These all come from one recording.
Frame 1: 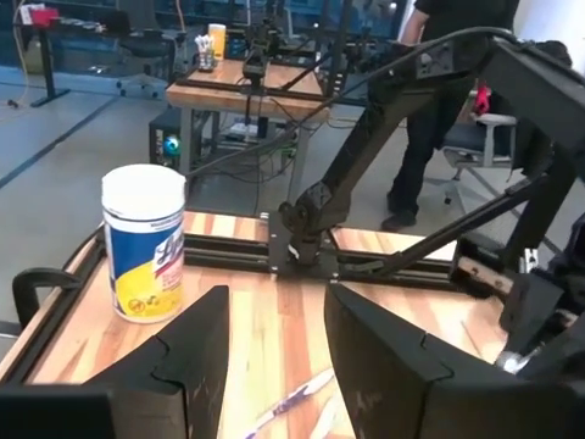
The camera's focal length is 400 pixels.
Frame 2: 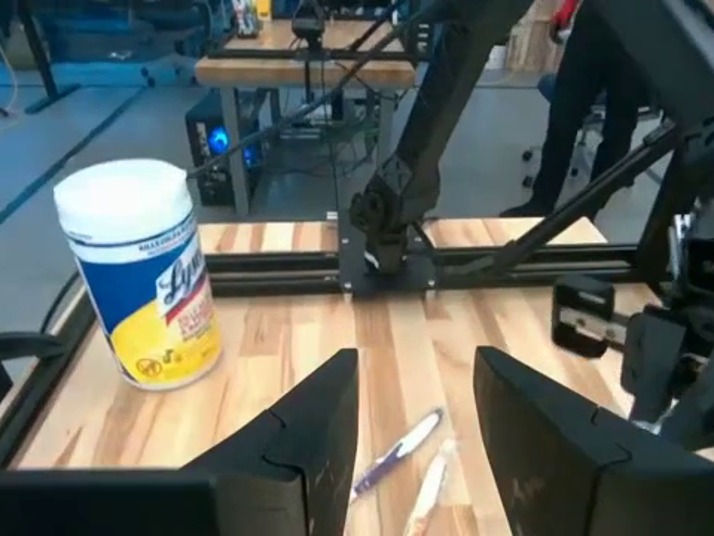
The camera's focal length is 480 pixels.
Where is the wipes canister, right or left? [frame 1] left
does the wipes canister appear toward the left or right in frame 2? left
